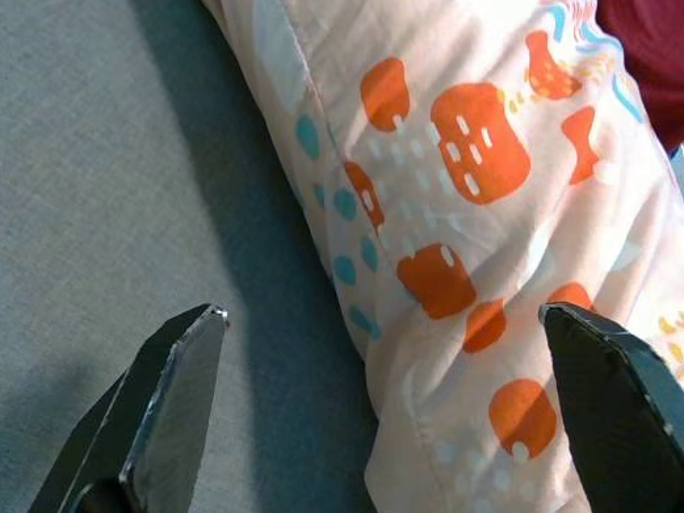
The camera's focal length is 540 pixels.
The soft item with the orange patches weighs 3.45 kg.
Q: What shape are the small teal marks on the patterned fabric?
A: The small teal marks are rounded ovals, like dots.
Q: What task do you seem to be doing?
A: Grasping a patterned pillow or fabric
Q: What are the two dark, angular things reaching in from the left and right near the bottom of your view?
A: They are the fingers of the gripper.
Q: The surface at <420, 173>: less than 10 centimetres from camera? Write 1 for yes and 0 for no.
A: 0
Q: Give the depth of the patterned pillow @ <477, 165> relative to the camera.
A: Roughly 19.2 centimetres.
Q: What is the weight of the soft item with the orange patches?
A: The soft item with the orange patches weighs 3.45 kg.
